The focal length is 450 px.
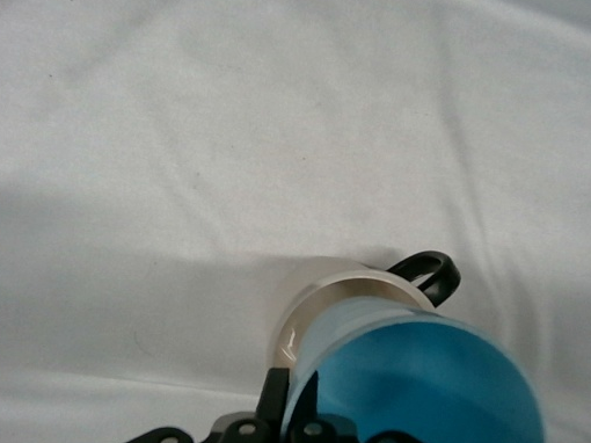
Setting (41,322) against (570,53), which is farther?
(570,53)

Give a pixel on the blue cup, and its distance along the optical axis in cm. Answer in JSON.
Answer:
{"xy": [431, 406], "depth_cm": 17.5}

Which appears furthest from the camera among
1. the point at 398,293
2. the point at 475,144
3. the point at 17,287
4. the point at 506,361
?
the point at 475,144

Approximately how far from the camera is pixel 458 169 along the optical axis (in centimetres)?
31.2

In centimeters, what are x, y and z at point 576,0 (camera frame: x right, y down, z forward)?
(19.9, -15.6, 31.0)

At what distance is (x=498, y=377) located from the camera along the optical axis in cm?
14.8

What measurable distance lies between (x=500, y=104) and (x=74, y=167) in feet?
0.943

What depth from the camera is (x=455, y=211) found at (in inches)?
12.32

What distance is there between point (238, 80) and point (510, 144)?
0.639 feet

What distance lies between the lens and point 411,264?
0.971 feet

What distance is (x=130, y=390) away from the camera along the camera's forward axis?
0.971ft

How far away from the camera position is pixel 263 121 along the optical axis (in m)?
0.298

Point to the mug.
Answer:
(333, 298)

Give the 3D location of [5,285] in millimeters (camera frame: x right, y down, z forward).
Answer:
(-180, 40, 286)

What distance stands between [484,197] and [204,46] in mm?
216

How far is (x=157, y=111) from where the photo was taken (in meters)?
0.291

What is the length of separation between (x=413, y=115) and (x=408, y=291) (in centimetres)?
12.4

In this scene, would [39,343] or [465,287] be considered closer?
[39,343]

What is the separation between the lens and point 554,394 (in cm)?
32.6
